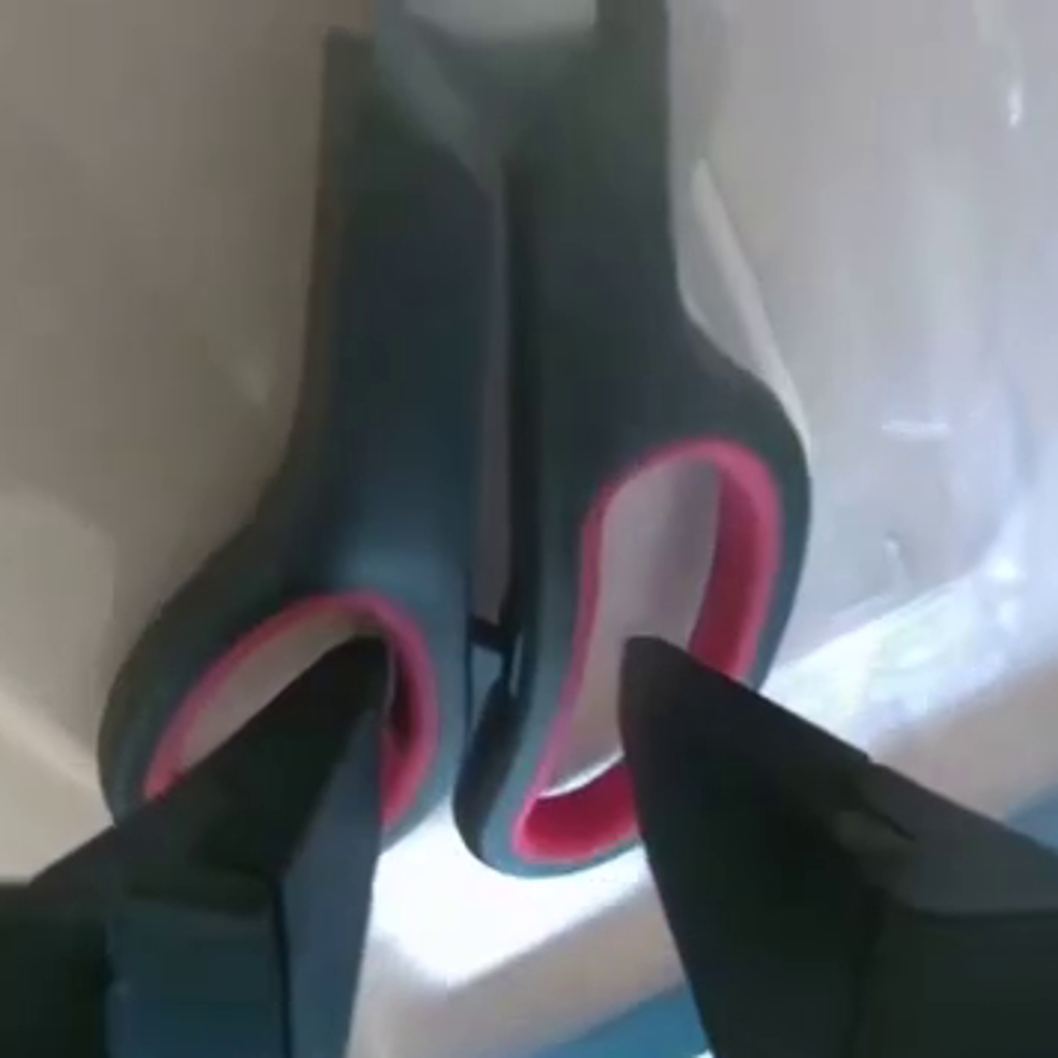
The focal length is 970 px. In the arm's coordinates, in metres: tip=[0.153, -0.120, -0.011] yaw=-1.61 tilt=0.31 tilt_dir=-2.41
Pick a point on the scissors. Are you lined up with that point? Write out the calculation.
Scissors: at (472, 511)
Where the gripper would land: (484, 691)
Error right in the image: about -0.002 m
Error up in the image: about 0.023 m
Image right, in the arm's axes = (cos(yaw), sin(yaw)) = (cos(-1.61), sin(-1.61)) = (-0.039, -0.999)
Image up, in the arm's axes = (-sin(yaw), cos(yaw)) = (0.999, -0.039)
Move = error right * image right + error up * image up = -0.002 * (-0.039, -0.999) + 0.023 * (0.999, -0.039) = (0.023, 0.001) m
New position = tip + move = (0.153, -0.120) + (0.023, 0.001) = (0.176, -0.119) m
Distance to move = sqrt(0.023^2 + 0.001^2) = 0.023 m
Lined up (within 0.02 m)? 0.023 >= 0.02, so no
